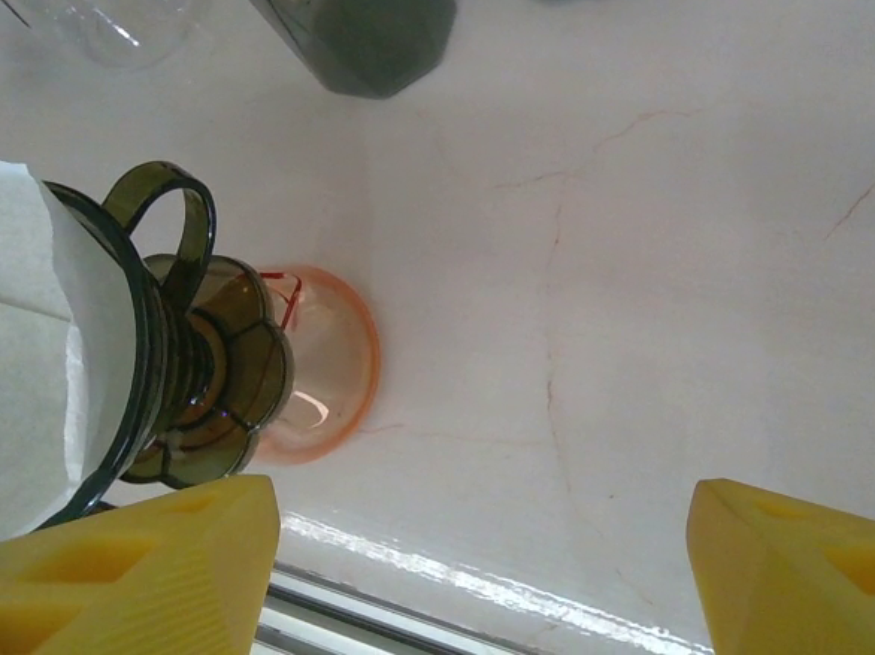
[request] What about the dark dripper at (226, 372), within 40 cm of the jaw tips?
(A) Yes (B) No
[reply] A
